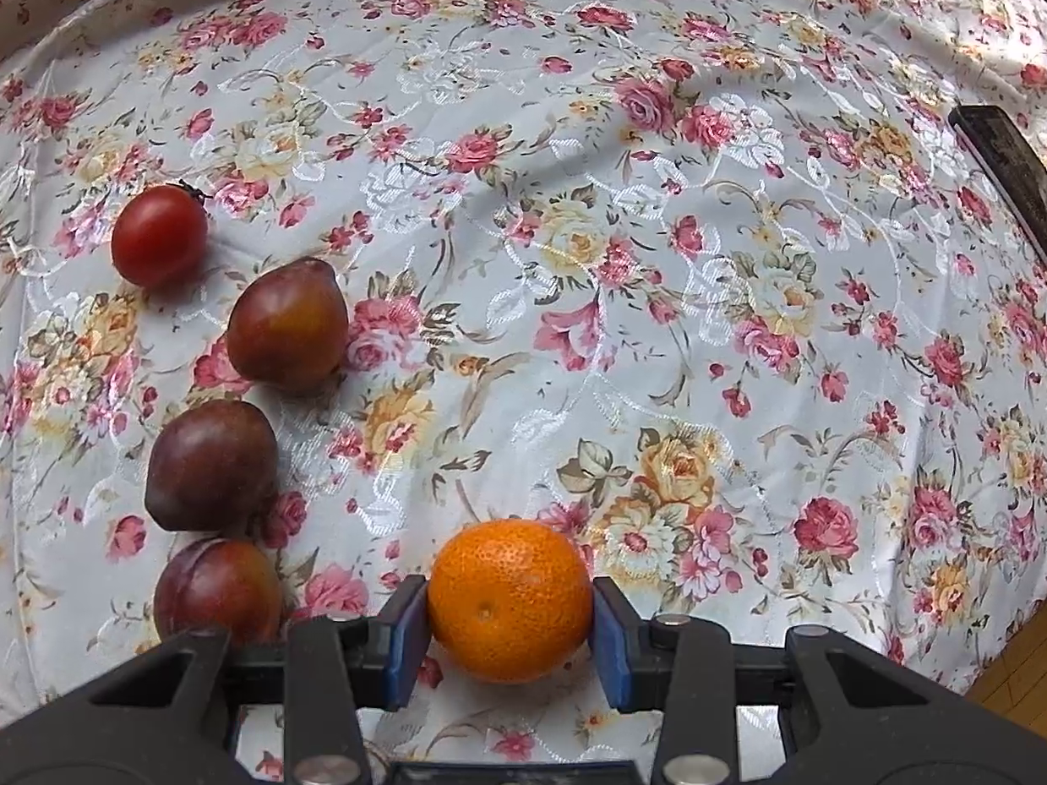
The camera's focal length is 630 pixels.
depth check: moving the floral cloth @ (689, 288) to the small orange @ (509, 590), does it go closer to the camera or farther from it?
closer
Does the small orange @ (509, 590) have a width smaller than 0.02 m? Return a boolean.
false
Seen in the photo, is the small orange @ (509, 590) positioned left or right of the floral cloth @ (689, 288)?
left
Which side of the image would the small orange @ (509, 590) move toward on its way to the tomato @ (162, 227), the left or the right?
left
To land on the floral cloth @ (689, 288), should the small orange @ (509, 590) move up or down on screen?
up
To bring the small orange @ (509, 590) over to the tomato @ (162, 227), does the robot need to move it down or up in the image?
up
